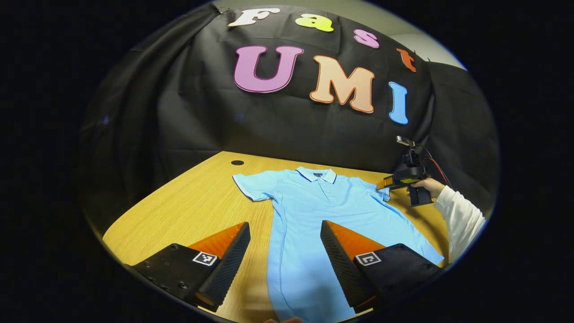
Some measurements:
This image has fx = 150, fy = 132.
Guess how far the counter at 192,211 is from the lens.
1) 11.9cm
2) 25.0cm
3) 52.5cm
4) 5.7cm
2
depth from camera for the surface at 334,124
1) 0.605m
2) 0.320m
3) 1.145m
1
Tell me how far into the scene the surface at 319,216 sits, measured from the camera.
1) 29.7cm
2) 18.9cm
1
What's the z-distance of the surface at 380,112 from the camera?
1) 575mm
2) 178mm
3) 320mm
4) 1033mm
1
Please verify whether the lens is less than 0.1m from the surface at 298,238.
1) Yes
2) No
2
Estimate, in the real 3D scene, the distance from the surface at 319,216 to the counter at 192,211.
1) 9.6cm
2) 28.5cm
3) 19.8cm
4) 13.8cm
2
